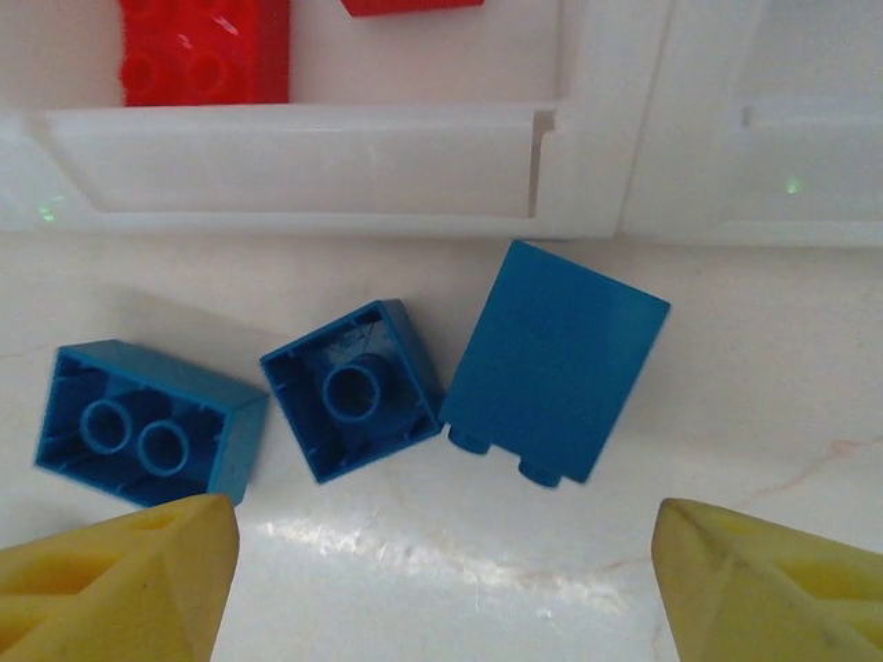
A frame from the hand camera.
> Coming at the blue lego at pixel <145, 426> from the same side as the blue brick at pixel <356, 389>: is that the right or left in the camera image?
right
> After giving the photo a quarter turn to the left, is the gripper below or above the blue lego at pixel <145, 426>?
above
